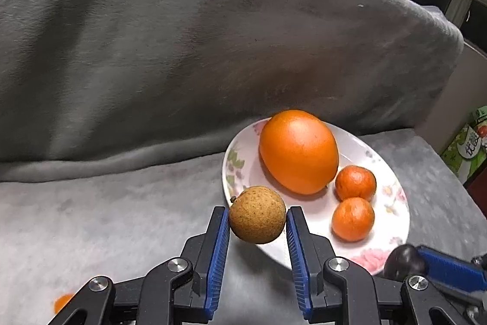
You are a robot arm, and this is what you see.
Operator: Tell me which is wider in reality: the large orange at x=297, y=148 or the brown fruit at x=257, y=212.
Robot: The large orange.
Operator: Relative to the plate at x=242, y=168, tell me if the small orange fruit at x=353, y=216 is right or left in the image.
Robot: Right.
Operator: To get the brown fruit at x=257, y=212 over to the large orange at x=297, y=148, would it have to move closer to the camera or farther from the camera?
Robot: Farther.
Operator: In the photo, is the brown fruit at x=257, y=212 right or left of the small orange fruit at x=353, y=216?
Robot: Left.
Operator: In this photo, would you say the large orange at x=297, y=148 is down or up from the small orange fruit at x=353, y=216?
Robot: Up.
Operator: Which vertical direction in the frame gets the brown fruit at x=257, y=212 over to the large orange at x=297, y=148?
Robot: Up.
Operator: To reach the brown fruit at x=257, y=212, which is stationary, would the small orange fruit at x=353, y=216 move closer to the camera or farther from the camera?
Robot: Closer.
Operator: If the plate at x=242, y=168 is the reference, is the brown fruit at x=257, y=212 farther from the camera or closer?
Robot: Closer.
